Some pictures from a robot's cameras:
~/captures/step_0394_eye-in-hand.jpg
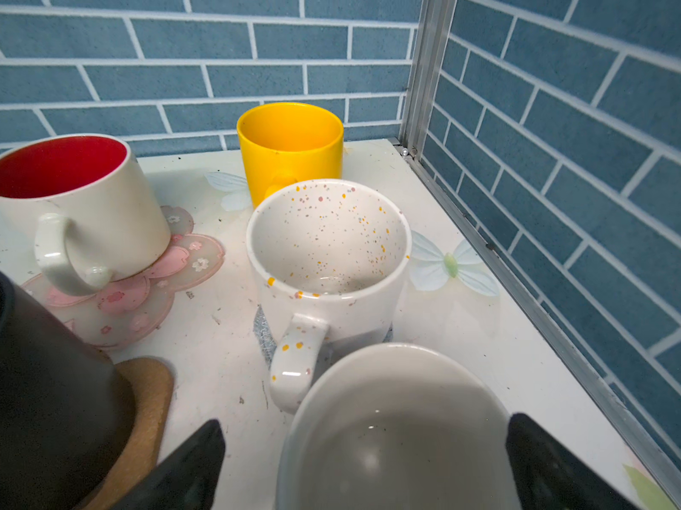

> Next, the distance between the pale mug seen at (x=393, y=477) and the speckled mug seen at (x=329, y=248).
~14.5 cm
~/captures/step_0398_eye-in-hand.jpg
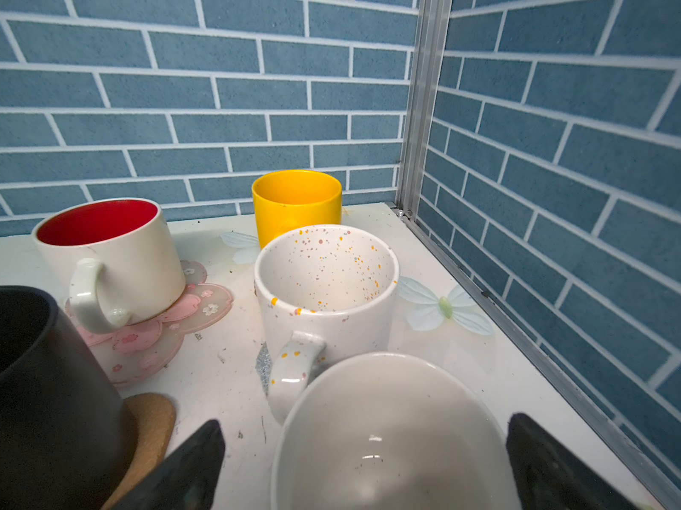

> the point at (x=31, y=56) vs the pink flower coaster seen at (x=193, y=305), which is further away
The point at (x=31, y=56) is farther.
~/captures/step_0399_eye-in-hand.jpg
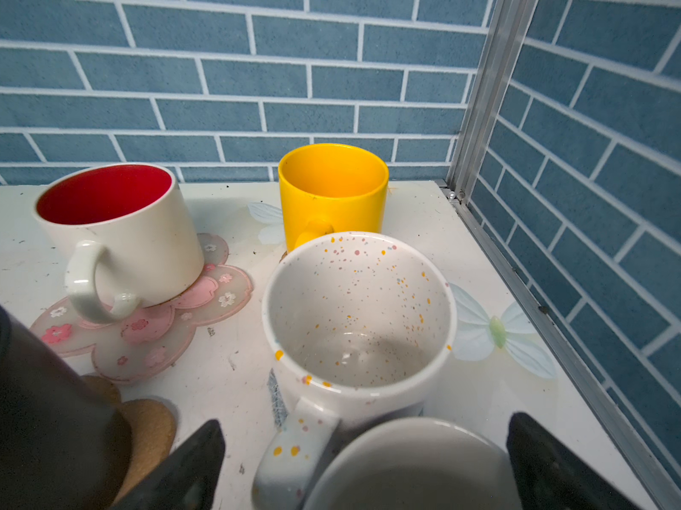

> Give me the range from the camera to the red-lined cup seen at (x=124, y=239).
Around 20.3 cm.
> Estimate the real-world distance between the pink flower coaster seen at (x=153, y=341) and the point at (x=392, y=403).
Estimated: 20.3 cm.
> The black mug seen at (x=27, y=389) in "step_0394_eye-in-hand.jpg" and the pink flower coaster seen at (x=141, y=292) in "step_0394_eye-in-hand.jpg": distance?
Best guess: 14.0 cm.
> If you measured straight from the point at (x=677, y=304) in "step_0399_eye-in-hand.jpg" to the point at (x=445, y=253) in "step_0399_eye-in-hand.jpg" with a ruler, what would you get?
The distance is about 18.3 cm.
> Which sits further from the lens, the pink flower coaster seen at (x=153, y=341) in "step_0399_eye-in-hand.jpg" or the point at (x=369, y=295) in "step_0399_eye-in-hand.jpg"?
It's the pink flower coaster seen at (x=153, y=341) in "step_0399_eye-in-hand.jpg".
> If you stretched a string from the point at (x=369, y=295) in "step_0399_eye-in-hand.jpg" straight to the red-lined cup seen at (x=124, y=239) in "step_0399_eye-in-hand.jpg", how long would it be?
Best guess: 16.9 cm.
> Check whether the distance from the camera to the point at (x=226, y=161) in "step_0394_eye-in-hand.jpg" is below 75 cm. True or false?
True
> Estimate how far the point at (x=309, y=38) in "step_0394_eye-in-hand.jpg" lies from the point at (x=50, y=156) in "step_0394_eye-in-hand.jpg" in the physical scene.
Looks like 30.7 cm.
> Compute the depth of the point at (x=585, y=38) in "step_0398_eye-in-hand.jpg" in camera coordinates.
Roughly 23.9 cm.
